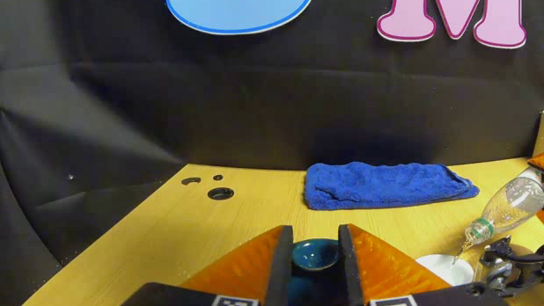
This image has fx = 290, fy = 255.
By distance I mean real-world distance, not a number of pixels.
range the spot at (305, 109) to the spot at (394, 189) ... 24.8 centimeters
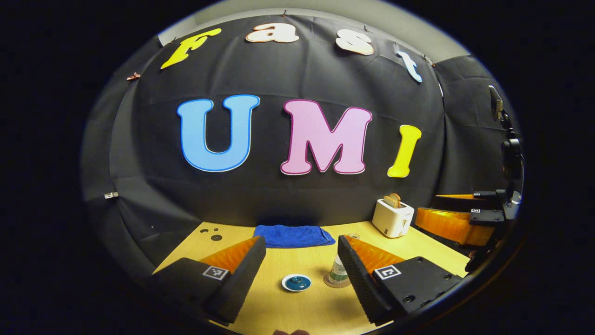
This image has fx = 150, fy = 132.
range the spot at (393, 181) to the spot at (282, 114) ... 60.2 centimeters
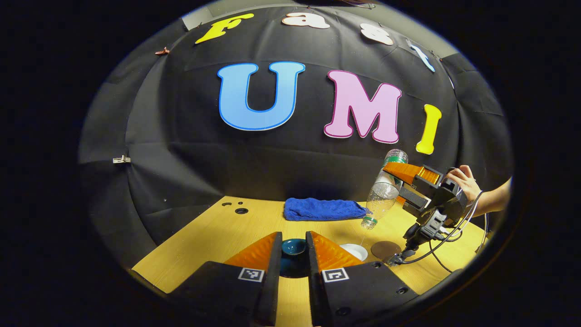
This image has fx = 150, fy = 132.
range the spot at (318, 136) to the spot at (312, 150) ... 5.8 centimeters
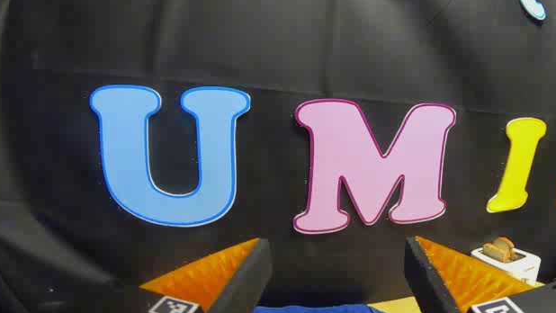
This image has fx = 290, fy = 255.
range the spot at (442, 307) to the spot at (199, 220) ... 52.3 centimeters
